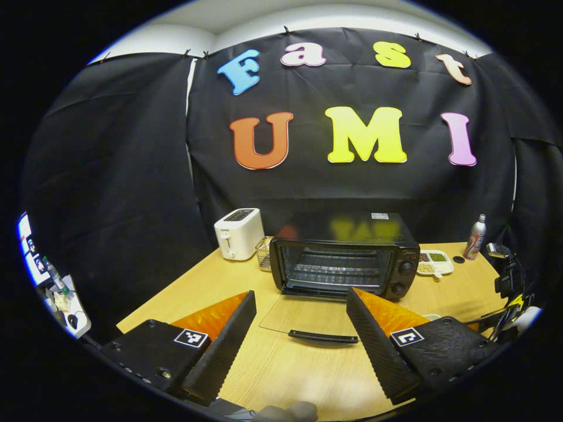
**Question:** Does the surface at (362, 100) lie farther from the camera than the surface at (375, 326)?
**Answer:** Yes

**Question:** Does the surface at (249, 272) lie farther from the camera than the surface at (336, 203)?
**Answer:** No

**Question:** Does the surface at (284, 278) lie farther from the camera than the surface at (402, 179)?
**Answer:** No

**Question:** Distance between the surface at (249, 272) and the surface at (402, 179) please
Use millimetres.
**Answer:** ~686 mm

**Question:** Camera-to-surface at (282, 357) range? Use millimetres.
**Answer:** ~252 mm

**Question:** Work out how far the surface at (375, 326) is from the surface at (284, 278). Use millimetres.
**Answer:** ~376 mm

